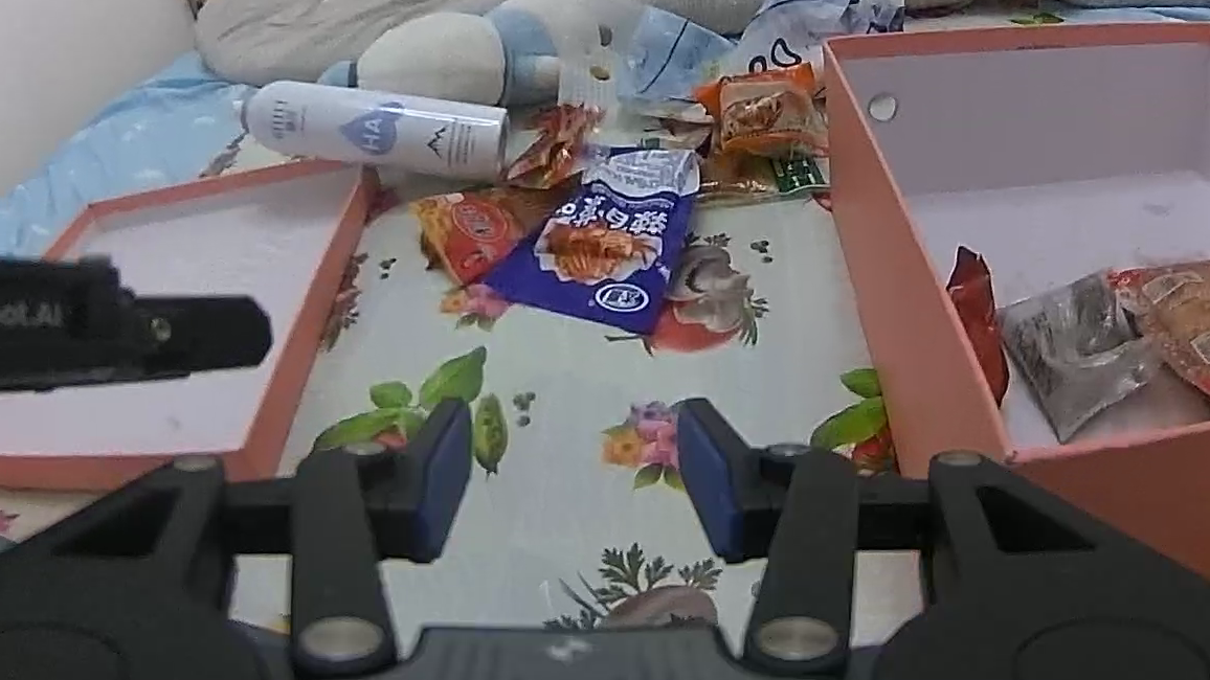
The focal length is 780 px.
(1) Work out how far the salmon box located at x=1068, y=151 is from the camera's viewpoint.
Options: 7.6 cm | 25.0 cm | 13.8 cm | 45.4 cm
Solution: 45.4 cm
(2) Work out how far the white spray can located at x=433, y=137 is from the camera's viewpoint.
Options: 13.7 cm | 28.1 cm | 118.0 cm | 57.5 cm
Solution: 57.5 cm
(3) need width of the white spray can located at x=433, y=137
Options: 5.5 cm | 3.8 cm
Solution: 5.5 cm
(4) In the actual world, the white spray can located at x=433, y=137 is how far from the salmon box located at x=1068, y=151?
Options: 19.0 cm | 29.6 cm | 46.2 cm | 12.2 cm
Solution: 46.2 cm
